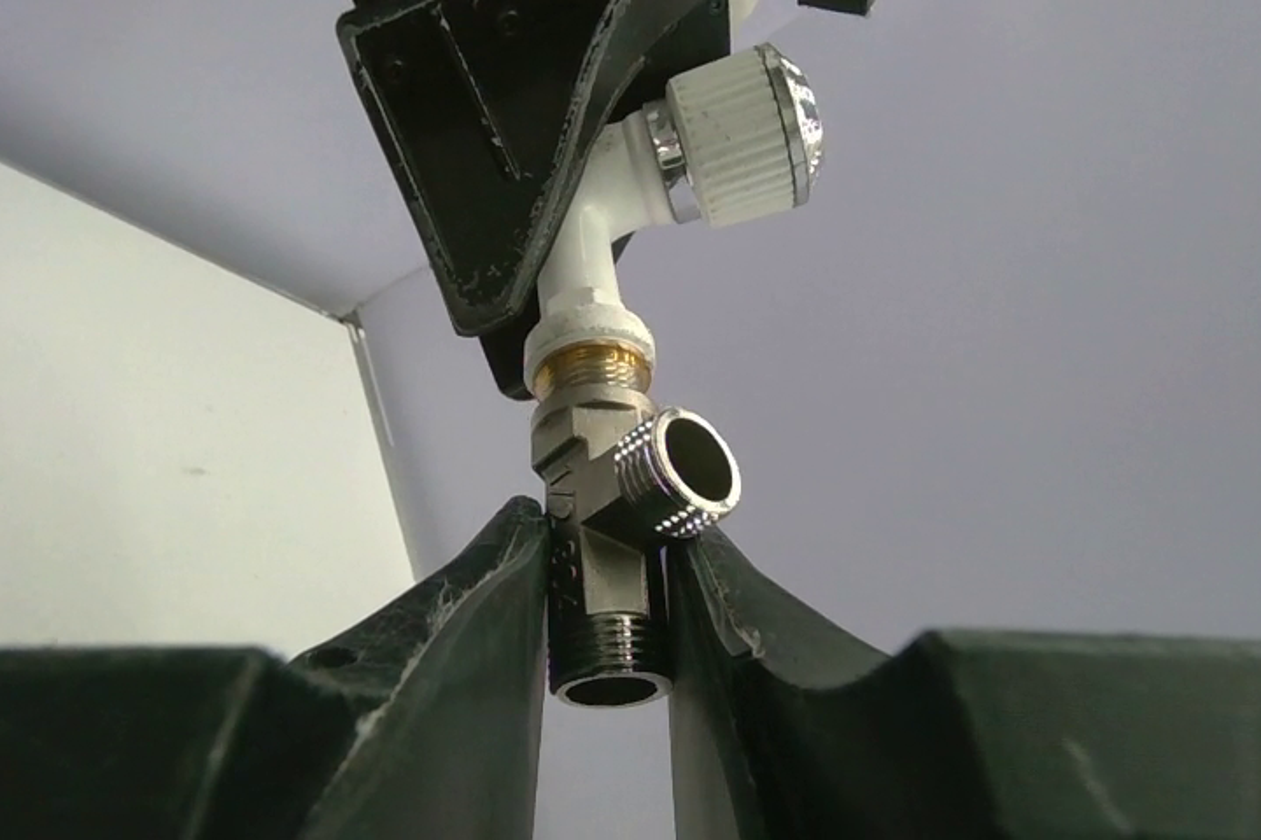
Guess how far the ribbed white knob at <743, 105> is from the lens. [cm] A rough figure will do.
It's 16 cm away.
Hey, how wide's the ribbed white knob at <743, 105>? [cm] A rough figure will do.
Probably around 3 cm.
